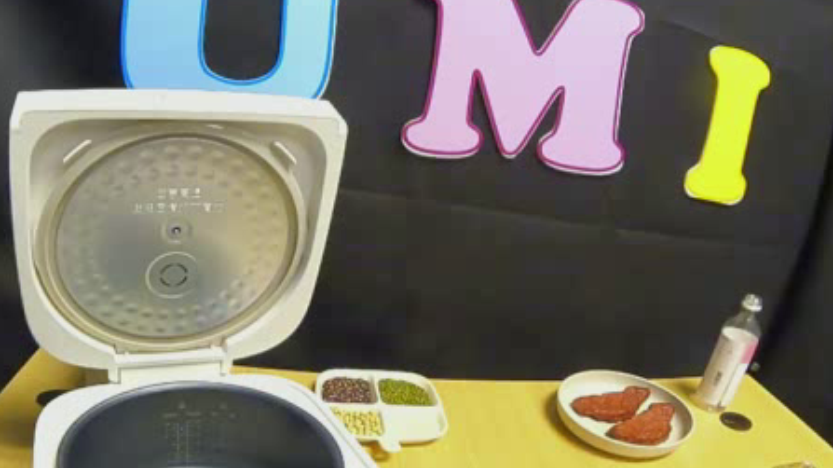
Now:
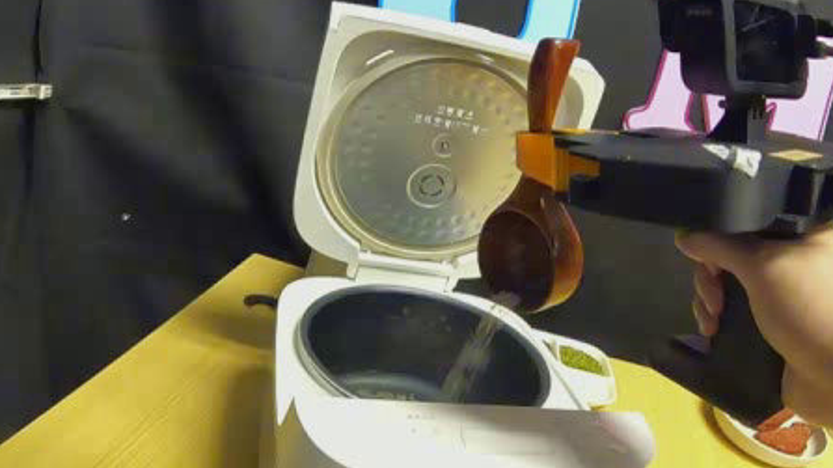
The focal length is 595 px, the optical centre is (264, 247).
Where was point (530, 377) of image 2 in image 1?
[324, 455]
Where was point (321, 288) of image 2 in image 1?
[81, 403]
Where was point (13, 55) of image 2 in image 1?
out of view
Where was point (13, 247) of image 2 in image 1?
out of view
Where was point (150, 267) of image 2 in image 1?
out of view
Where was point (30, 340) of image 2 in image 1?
out of view
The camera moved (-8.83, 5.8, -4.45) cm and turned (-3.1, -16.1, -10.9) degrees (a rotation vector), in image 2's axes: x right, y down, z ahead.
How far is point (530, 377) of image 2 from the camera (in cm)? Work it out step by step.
Match in image 1: (324, 455)
Lens distortion: too large to triangulate
Depth by eye ≈ 44.4 cm
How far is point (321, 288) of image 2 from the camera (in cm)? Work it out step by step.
Match in image 1: (81, 403)
Lens distortion: too large to triangulate
Depth by eye ≈ 52.4 cm
